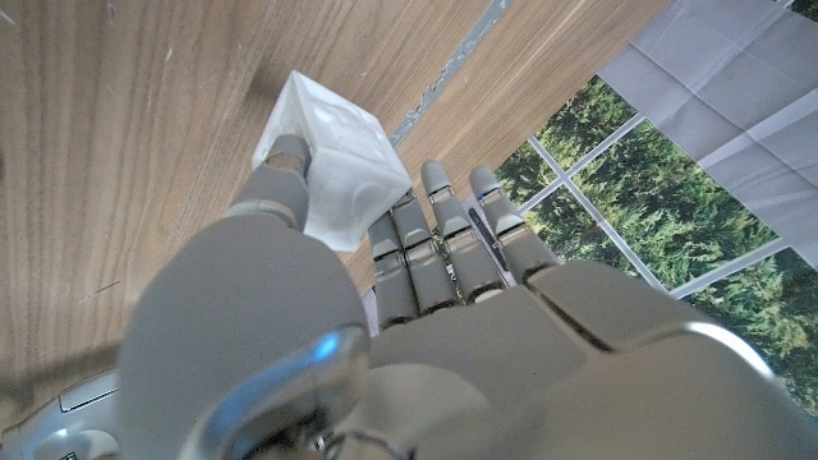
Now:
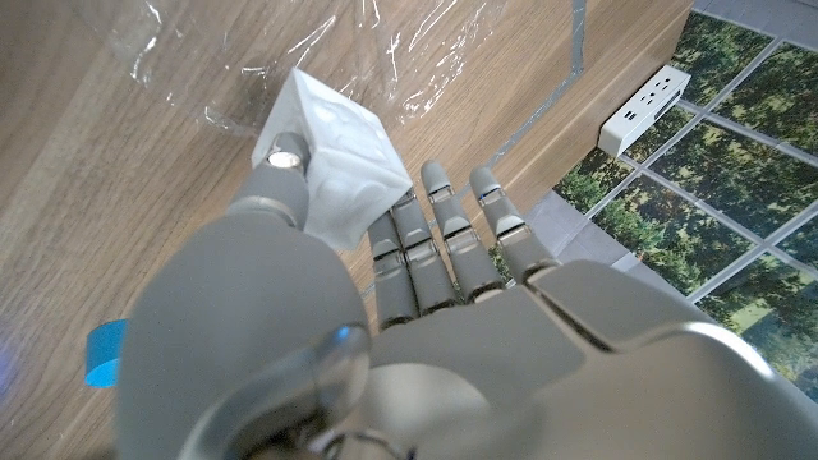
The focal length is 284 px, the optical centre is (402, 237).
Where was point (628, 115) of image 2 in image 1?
out of view
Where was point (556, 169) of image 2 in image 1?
out of view
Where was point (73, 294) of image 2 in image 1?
out of view
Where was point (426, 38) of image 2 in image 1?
out of view
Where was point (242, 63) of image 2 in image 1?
out of view
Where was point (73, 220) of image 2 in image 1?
out of view
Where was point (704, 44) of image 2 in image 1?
out of view
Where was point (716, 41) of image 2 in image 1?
out of view
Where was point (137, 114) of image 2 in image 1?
out of view
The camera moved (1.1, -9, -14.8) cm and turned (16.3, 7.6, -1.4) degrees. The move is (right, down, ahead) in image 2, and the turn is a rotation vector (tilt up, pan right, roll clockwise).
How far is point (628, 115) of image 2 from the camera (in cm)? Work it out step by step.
In image 1: out of view, so can't triangulate
Estimated depth ~ 51.4 cm
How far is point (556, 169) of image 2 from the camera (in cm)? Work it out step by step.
In image 1: out of view, so can't triangulate
Estimated depth ~ 56.1 cm
